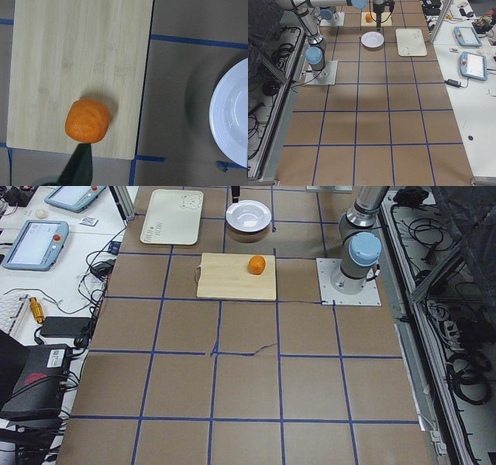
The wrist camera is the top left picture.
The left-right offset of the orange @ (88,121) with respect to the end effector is 11.1 cm to the left.
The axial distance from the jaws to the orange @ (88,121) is 24.7 cm.
